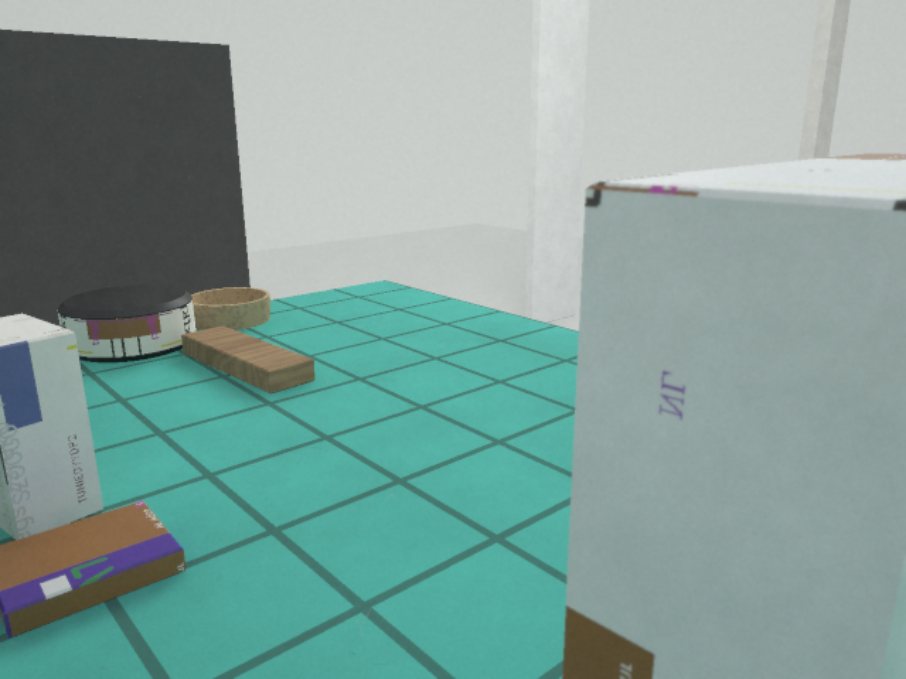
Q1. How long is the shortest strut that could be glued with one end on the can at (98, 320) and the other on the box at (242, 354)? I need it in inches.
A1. 0.2

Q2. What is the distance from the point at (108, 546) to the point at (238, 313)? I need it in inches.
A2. 12.1

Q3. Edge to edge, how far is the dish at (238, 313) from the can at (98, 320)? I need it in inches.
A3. 0.3

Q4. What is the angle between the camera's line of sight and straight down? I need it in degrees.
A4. 73

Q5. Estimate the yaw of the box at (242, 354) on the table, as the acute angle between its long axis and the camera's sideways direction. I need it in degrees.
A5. 44

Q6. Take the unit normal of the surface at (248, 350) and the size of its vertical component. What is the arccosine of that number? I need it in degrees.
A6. 0

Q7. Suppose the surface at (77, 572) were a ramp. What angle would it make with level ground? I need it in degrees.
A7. 0

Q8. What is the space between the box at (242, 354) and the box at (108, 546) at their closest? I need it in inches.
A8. 5.4

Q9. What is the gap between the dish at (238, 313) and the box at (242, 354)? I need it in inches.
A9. 1.4

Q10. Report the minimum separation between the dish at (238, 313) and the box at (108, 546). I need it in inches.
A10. 10.7

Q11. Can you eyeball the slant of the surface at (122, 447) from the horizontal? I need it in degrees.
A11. 0

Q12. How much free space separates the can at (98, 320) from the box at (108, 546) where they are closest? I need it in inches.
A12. 8.4

